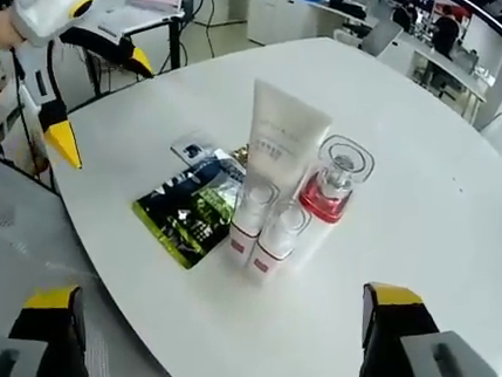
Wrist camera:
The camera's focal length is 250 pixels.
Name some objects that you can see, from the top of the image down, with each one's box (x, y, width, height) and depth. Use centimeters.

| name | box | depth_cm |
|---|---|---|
| white chair | [360, 20, 43, 37] | 139.9 |
| white squeeze tube | [229, 80, 102, 186] | 16.4 |
| red and clear bottle | [298, 135, 76, 89] | 14.6 |
| black and green packet | [132, 150, 113, 119] | 30.3 |
| small white bottle | [229, 181, 47, 86] | 18.6 |
| small white bottle | [247, 200, 63, 81] | 17.6 |

